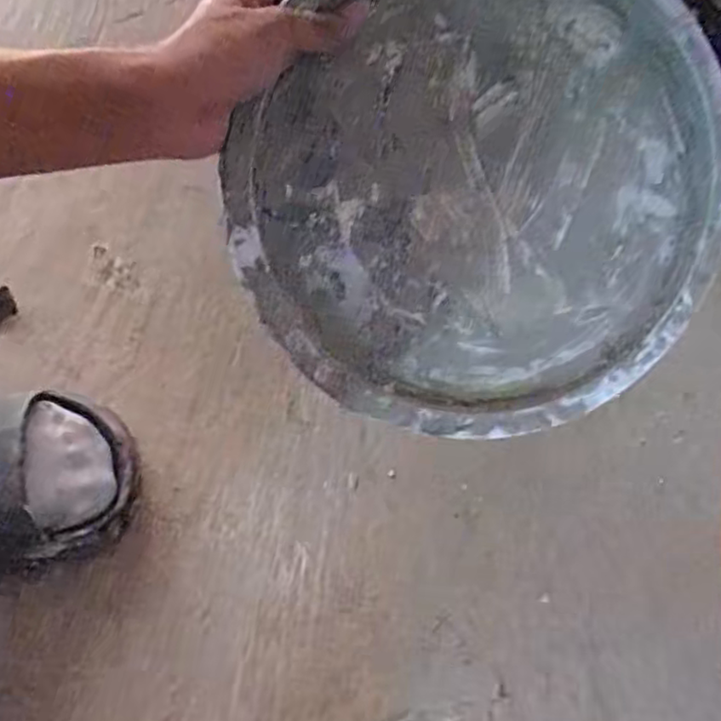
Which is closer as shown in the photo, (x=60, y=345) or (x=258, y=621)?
(x=258, y=621)

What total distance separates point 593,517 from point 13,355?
426 millimetres

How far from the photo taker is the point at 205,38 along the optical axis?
31.8 cm

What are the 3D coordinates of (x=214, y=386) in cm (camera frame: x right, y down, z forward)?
(-10.4, 1.8, 47.9)

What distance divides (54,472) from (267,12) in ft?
0.972

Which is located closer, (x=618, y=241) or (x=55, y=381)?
(x=618, y=241)

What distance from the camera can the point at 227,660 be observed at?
1.351 ft

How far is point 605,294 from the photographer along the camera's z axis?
0.416 metres

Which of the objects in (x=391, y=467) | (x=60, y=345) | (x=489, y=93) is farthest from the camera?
(x=60, y=345)

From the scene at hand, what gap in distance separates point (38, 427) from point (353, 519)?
211 mm

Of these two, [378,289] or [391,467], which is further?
[391,467]

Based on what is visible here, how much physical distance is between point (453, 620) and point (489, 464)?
0.328 ft

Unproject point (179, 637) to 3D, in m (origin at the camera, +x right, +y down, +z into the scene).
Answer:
(-0.111, 0.169, 0.417)

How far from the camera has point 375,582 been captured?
0.425 metres

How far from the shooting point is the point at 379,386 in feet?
1.328

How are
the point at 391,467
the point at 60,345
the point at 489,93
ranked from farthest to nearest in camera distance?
the point at 60,345
the point at 391,467
the point at 489,93

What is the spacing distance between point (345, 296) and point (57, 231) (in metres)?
0.311

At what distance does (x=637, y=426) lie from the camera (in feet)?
1.495

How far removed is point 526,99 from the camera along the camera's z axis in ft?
1.283

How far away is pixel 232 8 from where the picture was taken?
0.322m

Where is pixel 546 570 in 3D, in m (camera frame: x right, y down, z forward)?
(0.117, 0.131, 0.431)

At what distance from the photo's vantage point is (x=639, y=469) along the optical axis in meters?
0.455

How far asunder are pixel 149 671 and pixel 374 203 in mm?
311
